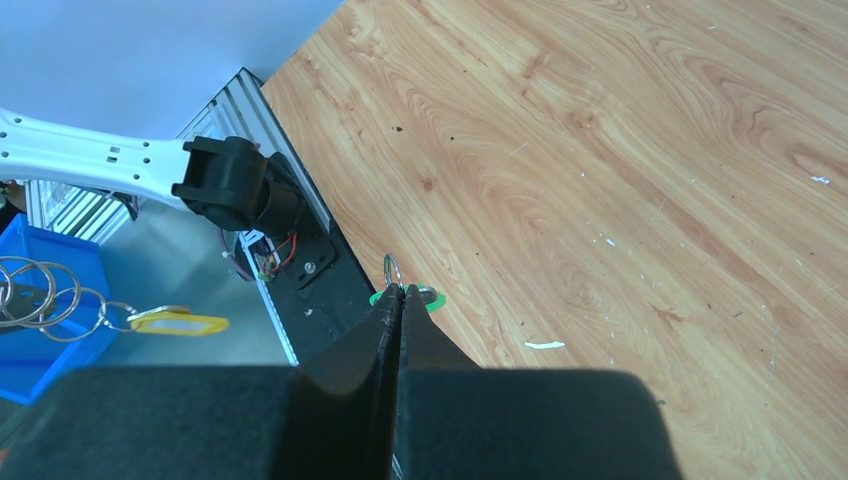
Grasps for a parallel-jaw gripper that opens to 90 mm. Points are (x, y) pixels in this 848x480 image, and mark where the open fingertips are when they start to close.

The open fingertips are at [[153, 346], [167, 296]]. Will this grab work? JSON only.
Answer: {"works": true}

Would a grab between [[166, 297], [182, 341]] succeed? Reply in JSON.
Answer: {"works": true}

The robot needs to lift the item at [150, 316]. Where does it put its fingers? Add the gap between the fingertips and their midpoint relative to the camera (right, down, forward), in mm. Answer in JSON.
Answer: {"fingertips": [[170, 339], [178, 300]], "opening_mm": 48, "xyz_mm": [-302, 101, 525]}

